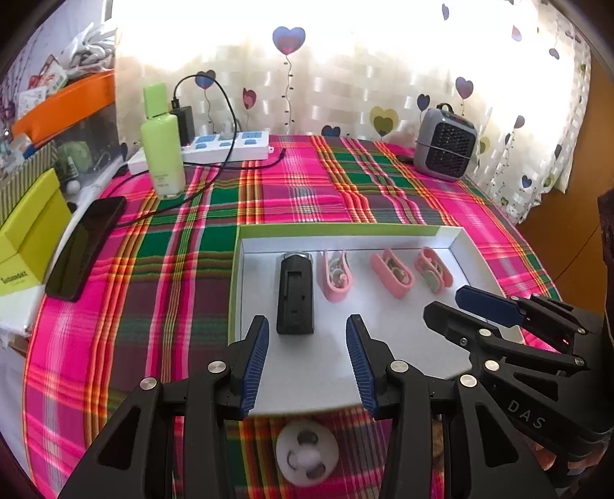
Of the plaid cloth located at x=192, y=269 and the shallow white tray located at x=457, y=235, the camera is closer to the plaid cloth.
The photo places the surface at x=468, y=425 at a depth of 4.1 centimetres.
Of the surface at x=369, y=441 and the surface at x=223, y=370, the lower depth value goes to the surface at x=223, y=370.
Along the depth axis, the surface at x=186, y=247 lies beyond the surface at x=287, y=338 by 5.1 centimetres.
